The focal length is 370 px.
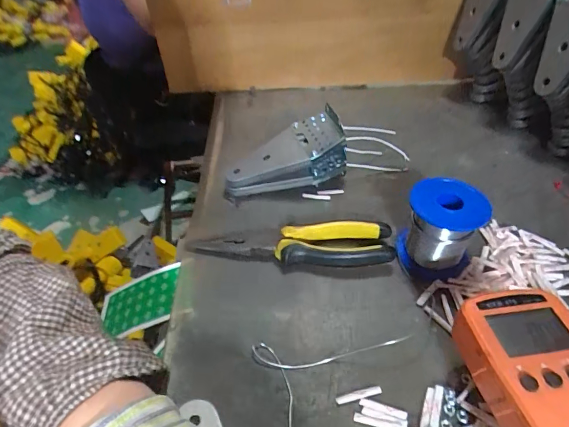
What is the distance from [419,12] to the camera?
53.6 cm

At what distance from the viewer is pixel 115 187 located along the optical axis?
6.436 ft

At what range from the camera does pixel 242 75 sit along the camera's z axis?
616mm

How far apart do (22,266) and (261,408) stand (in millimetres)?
203

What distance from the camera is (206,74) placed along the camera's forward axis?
68.3 cm

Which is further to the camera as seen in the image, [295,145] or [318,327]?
[295,145]

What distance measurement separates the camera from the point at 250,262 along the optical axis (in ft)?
1.12

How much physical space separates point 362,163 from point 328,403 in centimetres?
26.5

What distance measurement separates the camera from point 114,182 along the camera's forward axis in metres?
1.98

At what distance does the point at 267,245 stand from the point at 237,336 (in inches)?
3.36

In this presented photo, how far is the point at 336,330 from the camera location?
292 millimetres

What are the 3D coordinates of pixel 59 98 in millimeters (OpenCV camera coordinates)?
(-1199, -614, 1995)

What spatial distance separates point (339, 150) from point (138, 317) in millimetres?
254

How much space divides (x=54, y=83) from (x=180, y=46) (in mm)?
1875

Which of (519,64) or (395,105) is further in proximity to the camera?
(395,105)

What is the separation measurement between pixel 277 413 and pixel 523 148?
41.6 centimetres

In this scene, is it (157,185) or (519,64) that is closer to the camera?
(519,64)

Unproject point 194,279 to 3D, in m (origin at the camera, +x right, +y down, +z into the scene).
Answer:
(-0.080, 0.059, 0.334)

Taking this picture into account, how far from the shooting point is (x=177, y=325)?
297mm

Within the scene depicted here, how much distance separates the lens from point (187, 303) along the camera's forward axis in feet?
1.03

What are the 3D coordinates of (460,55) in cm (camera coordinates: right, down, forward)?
(24.2, -21.7, 51.4)

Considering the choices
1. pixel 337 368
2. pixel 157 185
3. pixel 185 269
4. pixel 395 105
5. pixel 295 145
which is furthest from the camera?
pixel 157 185

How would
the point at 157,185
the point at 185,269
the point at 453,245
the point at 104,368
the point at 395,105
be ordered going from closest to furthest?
the point at 104,368, the point at 453,245, the point at 185,269, the point at 395,105, the point at 157,185
